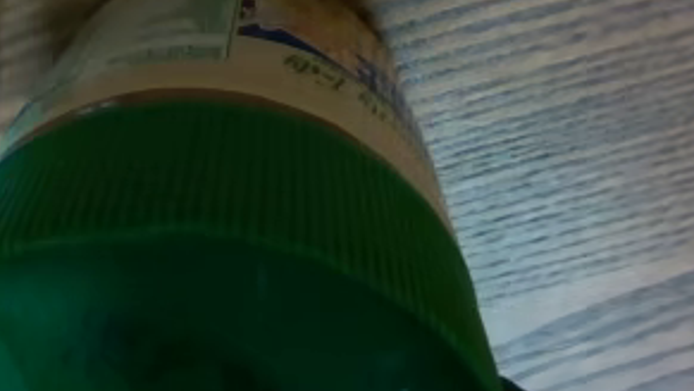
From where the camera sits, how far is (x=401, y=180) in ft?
0.306

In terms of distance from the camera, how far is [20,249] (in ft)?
0.217

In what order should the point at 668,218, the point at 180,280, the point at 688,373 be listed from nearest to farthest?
1. the point at 180,280
2. the point at 668,218
3. the point at 688,373

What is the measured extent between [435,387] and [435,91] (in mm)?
83

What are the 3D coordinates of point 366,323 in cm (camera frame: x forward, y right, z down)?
(7.2, 0.1, 1.1)

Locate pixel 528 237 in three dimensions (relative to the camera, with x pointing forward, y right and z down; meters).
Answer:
(0.167, 0.035, 0.008)

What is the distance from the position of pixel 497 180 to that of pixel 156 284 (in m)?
0.102

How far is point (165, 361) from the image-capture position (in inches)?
2.82

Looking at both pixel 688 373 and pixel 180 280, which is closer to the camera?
pixel 180 280

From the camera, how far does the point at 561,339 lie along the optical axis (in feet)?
0.595

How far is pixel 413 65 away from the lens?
0.478 feet

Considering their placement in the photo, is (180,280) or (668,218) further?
(668,218)

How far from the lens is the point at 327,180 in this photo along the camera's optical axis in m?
0.081

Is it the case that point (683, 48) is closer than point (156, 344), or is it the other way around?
point (156, 344)

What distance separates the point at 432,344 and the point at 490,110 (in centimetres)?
8.6

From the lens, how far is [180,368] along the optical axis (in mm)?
72

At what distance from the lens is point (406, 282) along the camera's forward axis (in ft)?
0.245

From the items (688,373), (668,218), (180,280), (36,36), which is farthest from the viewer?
(688,373)

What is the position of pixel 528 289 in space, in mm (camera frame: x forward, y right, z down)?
(174, 37, 19)

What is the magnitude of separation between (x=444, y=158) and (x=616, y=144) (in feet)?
0.103

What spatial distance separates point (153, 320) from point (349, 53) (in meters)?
0.062

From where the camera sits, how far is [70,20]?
5.32 inches

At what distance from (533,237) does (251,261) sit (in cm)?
10.8
